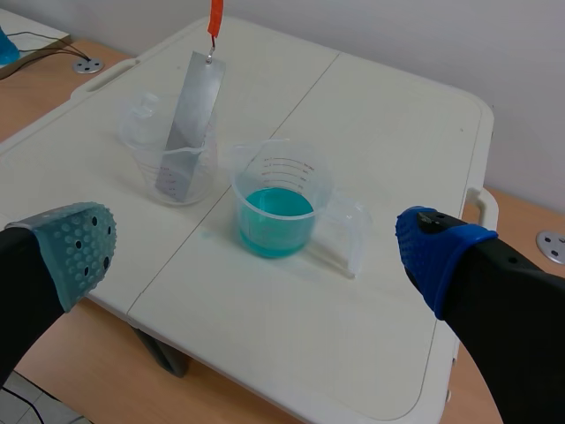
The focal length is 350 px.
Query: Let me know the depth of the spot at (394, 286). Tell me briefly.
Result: Along the camera's viewing axis, the spot at (394, 286) is 14in out.
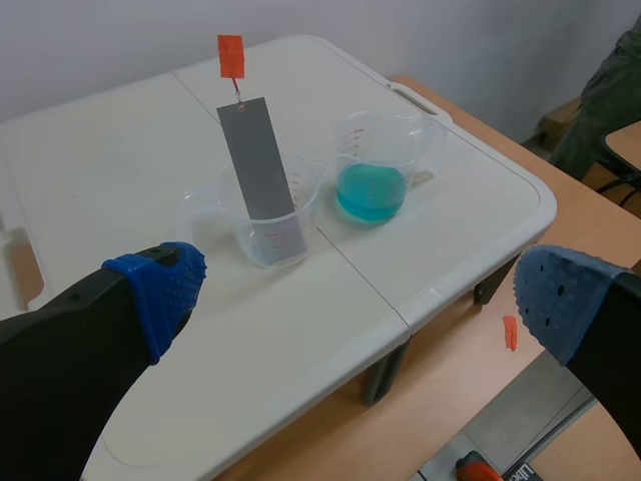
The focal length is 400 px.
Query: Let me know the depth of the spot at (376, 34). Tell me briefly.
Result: Along the camera's viewing axis, the spot at (376, 34) is 37in out.
